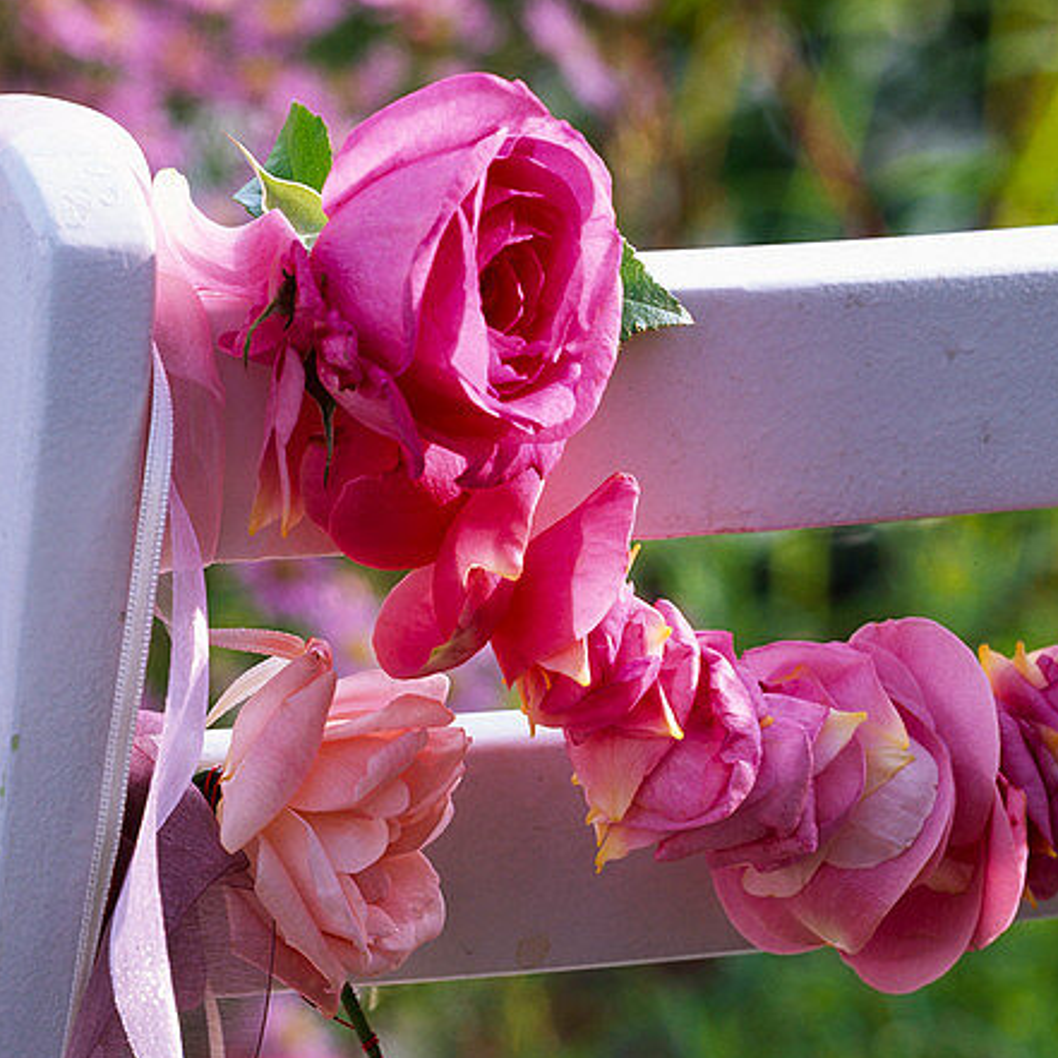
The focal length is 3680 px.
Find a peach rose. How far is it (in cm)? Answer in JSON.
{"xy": [337, 809], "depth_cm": 62.6}
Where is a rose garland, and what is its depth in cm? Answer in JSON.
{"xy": [994, 788], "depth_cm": 66.2}
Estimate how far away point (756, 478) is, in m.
0.64
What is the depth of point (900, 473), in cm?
64.4
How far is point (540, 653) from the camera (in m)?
0.62
